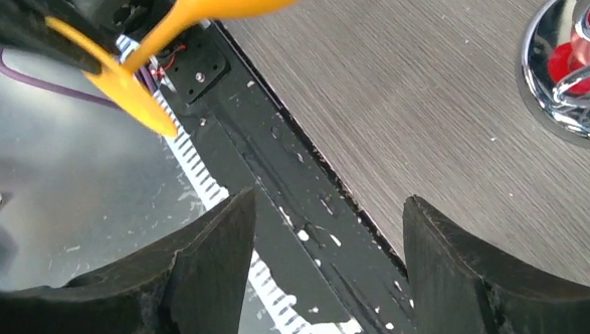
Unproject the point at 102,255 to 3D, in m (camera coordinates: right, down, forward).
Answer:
(-0.227, 0.104, 0.540)

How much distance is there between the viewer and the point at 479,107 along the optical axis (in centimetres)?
37.0

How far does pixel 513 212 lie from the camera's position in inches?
13.57

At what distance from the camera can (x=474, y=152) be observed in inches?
14.41

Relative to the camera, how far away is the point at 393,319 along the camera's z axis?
0.375 metres

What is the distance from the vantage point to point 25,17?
0.590 feet

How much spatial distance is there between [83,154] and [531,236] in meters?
0.531

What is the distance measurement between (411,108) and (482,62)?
2.95 inches

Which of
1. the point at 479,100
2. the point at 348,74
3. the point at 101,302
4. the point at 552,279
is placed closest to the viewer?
the point at 101,302

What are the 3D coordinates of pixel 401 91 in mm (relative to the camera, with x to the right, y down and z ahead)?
(102, -72, 406)

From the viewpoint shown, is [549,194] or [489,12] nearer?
[549,194]

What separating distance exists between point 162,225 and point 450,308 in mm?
458

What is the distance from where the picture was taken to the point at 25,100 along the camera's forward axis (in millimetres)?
665

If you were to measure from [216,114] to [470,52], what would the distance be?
0.279 m

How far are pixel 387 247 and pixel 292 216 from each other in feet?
0.322

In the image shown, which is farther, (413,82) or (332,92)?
(332,92)

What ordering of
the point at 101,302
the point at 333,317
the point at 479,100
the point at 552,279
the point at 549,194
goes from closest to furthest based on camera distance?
1. the point at 101,302
2. the point at 552,279
3. the point at 549,194
4. the point at 479,100
5. the point at 333,317

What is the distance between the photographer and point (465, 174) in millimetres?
367

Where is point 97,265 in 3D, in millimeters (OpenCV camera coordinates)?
(-232, 116, 540)

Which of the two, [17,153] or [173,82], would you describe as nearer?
[173,82]

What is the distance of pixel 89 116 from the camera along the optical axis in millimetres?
595

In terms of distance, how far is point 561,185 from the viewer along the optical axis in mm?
331

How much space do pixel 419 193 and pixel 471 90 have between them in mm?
104
